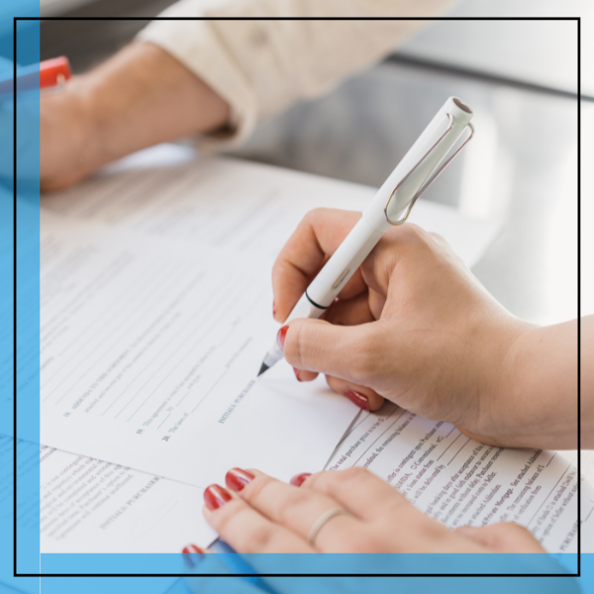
Lengthwise, the silver ring at (324, 521) comes in at around 1.7 centimeters.
Lengthwise, the pen clip at (430, 179) comes in at around 5.1 centimeters.
Lengthwise, the white pen at (383, 212) comes in at around 13.4 centimeters.
The estimated width of the white pen at (383, 212) is 1.4 centimeters.
A string stretched from the white pen at (383, 212) to the pen clip at (430, 179) would measure 2.2 centimeters.
